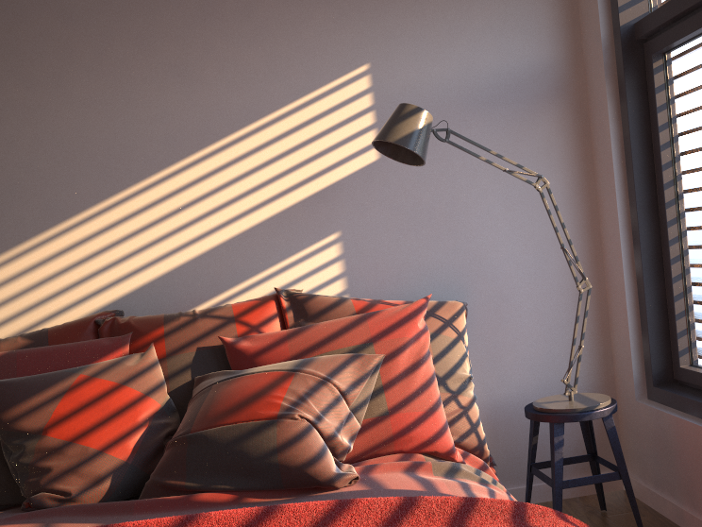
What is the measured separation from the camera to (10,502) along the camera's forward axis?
2.46 m

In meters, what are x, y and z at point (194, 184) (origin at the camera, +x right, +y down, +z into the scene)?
(-0.61, -0.31, 3.31)

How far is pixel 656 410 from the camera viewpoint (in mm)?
3111

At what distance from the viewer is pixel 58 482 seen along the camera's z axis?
92.2 inches

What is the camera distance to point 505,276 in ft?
11.2

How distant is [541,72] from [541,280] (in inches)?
33.1

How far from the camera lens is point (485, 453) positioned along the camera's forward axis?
9.55 ft

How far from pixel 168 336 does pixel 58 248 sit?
65 cm

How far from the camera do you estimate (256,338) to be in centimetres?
287

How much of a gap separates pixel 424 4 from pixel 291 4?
1.73 feet

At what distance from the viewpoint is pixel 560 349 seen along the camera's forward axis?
136 inches

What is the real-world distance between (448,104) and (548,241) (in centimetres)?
69

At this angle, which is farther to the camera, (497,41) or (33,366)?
(497,41)

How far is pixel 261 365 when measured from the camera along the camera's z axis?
2.77 metres

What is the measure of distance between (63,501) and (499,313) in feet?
6.11

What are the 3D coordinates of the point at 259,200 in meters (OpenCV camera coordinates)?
(-0.36, -0.25, 3.33)

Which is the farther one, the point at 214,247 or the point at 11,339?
the point at 214,247

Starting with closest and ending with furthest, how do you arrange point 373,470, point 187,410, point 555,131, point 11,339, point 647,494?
point 373,470 → point 187,410 → point 11,339 → point 647,494 → point 555,131

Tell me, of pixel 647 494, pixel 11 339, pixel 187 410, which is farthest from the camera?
pixel 647 494

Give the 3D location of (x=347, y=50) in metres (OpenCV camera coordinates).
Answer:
(-0.01, -0.84, 3.36)

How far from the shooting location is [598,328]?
3.47 m

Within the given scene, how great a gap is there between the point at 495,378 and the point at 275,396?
4.40 ft
